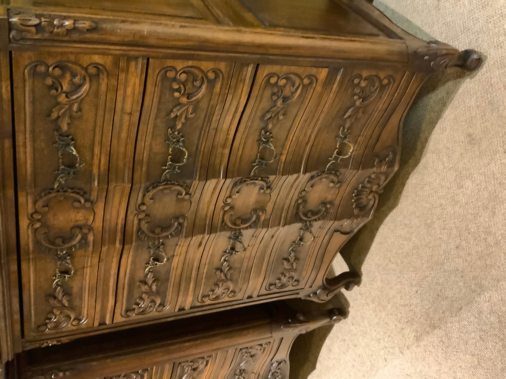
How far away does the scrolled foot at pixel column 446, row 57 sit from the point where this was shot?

~1.29 m

